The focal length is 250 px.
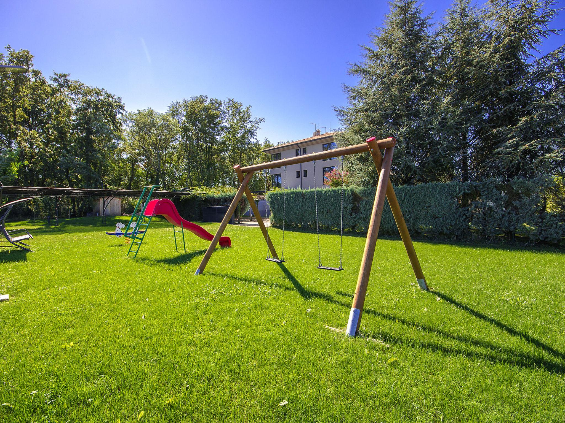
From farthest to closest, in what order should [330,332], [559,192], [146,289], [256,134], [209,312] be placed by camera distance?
[256,134] → [559,192] → [146,289] → [209,312] → [330,332]

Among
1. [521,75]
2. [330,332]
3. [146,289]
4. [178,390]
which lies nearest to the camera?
[178,390]

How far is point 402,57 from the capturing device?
39.5 ft

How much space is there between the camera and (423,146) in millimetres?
11578

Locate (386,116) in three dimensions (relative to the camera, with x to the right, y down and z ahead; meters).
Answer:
(5.08, -4.69, 12.29)

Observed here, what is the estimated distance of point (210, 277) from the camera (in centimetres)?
492

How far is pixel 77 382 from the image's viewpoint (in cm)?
203

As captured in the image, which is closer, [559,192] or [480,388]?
[480,388]

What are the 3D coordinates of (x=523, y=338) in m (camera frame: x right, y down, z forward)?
(2.64, 1.40, 2.75)

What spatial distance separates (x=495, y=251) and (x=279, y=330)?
8.33 meters

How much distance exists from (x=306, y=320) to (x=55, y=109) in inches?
1360

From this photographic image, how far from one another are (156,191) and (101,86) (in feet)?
69.1

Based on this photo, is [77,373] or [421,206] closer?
[77,373]

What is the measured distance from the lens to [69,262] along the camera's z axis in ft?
19.8

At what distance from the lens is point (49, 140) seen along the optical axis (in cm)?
2533

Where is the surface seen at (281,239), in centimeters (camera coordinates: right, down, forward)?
(-3, 117, 1061)

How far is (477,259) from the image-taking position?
6695 mm

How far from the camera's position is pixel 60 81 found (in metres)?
26.8

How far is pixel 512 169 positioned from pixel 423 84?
17.2 ft

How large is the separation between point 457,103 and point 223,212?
16743 mm

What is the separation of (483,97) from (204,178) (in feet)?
98.6

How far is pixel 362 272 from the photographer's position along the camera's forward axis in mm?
3062

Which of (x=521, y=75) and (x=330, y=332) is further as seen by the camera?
(x=521, y=75)
